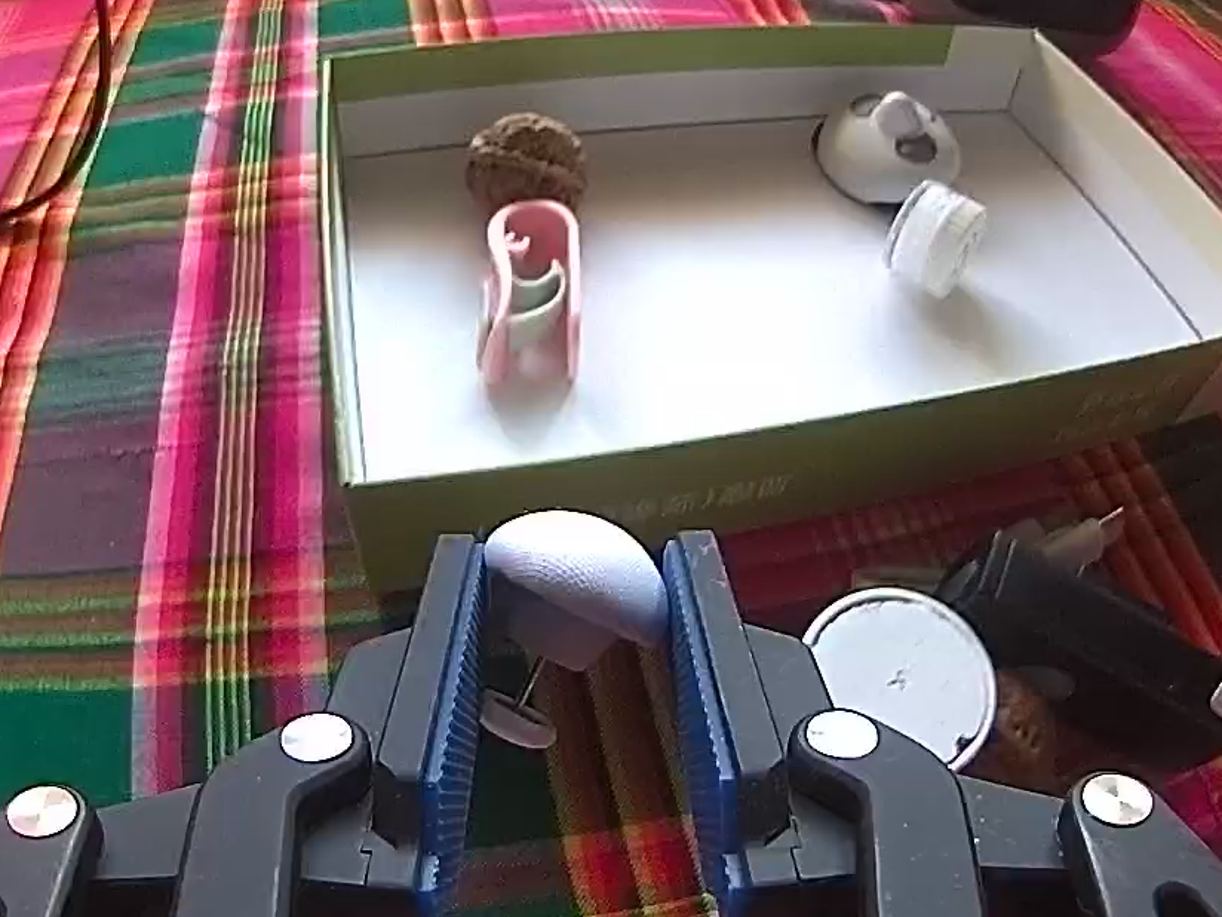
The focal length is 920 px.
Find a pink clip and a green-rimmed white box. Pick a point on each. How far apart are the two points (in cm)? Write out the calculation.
Pink clip: at (534, 239), depth ≈ 22.1 cm
Green-rimmed white box: at (764, 373), depth ≈ 21.0 cm
Gap in the image plane ≈ 6.3 cm
Depth gap = 22.1 − 21.0 = 1.1 cm
Straight-line distance = √(gap in the image plane² + depth gap²) = √(6.3² + 1.1²) = 6.4 cm
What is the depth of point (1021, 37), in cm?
28.0
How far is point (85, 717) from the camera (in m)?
0.143
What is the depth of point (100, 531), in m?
0.172
